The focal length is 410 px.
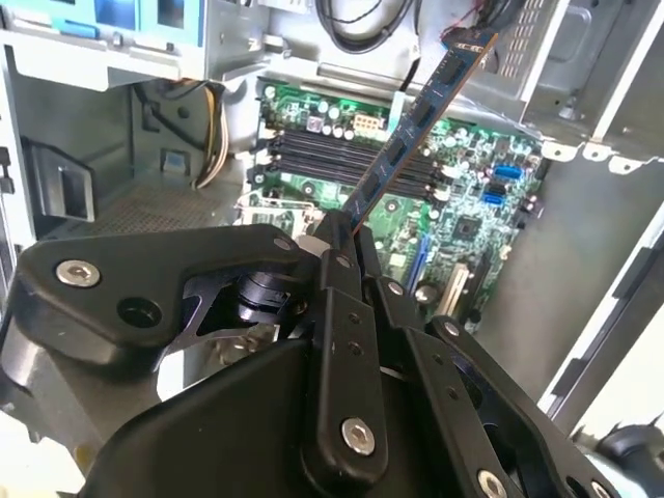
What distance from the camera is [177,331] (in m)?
0.070

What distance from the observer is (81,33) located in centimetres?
17.7

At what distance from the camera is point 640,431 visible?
49.8 centimetres

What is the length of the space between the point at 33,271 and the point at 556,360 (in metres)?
0.318

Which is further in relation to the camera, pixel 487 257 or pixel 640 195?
pixel 487 257

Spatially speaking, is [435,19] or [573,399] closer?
[573,399]

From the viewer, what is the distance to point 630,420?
1.625ft

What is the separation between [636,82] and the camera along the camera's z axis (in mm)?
264

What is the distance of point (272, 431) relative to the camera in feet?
0.214

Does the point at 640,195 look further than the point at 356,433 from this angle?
Yes

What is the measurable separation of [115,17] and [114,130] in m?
0.172

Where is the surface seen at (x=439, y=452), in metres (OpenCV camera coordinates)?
(0.018, 0.035, 0.069)

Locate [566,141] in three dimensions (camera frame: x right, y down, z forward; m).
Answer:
(0.115, -0.052, 0.198)

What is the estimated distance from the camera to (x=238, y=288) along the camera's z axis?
0.105 m

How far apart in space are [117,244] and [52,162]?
17.1 centimetres

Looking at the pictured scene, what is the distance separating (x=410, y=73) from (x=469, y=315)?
0.237 metres

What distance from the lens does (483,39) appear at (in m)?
0.134

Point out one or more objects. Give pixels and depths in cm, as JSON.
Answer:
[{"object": "ram", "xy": [415, 126], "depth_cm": 14.4}]
